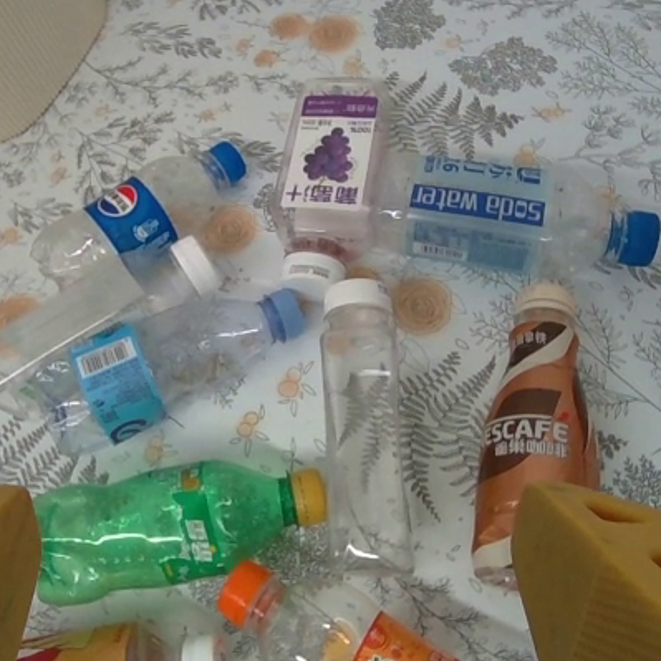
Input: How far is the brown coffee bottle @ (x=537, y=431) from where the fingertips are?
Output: 0.260 m
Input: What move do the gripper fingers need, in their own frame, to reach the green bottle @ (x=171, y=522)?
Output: Left by 0.052 m, down by 0.189 m, forward by 0.176 m
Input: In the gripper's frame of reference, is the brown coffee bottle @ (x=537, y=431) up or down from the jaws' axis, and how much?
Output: Down by 0.134 m
